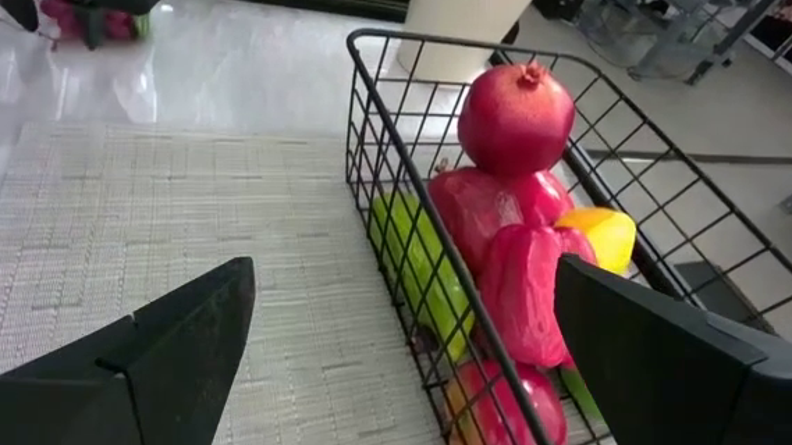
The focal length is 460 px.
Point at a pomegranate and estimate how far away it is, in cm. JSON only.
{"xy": [517, 118], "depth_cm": 29.5}
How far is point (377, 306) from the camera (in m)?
0.305
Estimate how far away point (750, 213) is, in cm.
220.7
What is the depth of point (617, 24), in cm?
324.4
